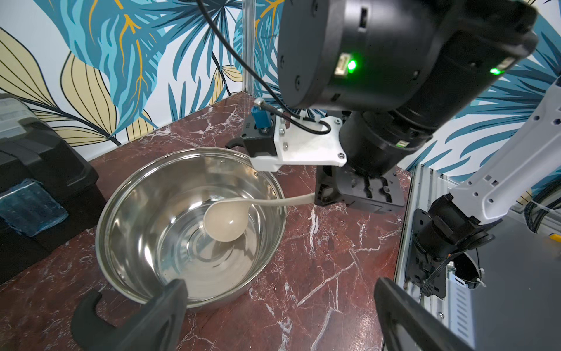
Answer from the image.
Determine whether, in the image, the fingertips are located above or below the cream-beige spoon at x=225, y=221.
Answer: Below
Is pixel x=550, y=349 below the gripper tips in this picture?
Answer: Yes
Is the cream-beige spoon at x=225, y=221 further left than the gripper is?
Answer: Yes
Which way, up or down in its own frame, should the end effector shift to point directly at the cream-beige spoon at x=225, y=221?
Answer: Down
